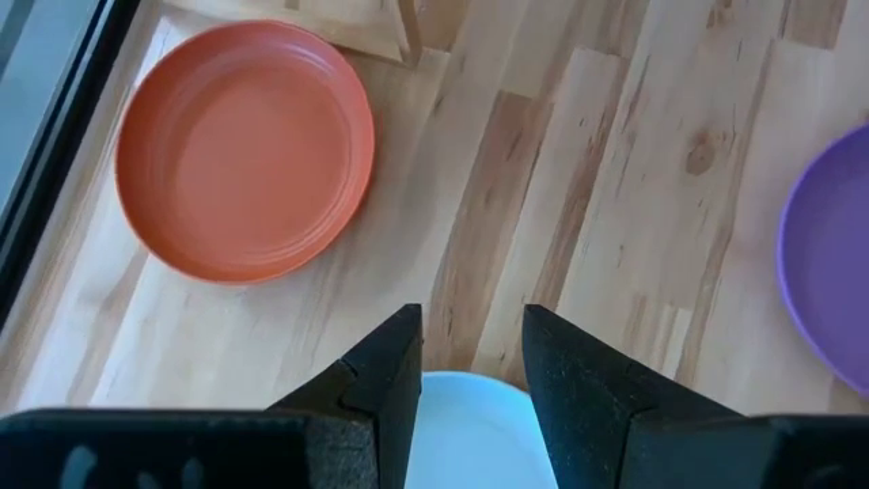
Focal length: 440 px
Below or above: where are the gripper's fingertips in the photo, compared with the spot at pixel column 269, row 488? Above.
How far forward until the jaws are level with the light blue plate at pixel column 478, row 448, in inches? 6 inches.
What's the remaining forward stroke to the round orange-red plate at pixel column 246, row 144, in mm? 252 millimetres.
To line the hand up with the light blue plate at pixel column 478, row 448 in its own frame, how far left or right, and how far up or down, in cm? Right by 2 centimetres, down by 18 centimetres.
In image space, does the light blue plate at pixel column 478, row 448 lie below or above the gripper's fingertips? Below.
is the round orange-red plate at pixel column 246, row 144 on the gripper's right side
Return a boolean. False
